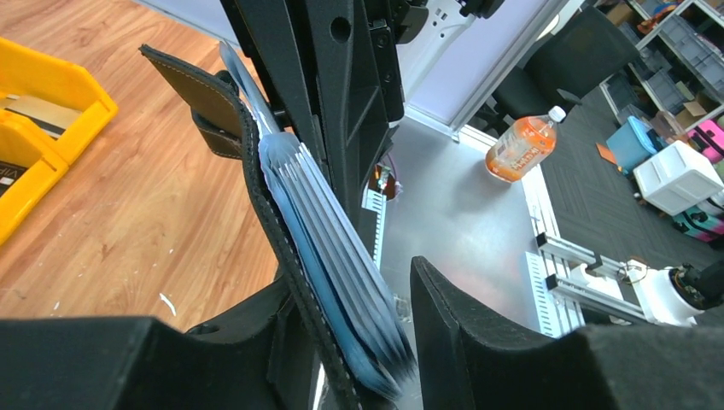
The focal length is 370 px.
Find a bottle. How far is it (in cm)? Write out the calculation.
Position in the image: (523, 145)
Edge pixels: (494, 175), (561, 108)
Span in the image = √((561 - 494)² + (175 - 108)²) = 95 px
Real span ≈ 20.4 cm
Depth = focal length × real span / span in the image = 370 × 20.4 / 95 = 79.5 cm
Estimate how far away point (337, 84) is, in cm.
14.2
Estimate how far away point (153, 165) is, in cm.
53.3
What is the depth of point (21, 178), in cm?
40.5
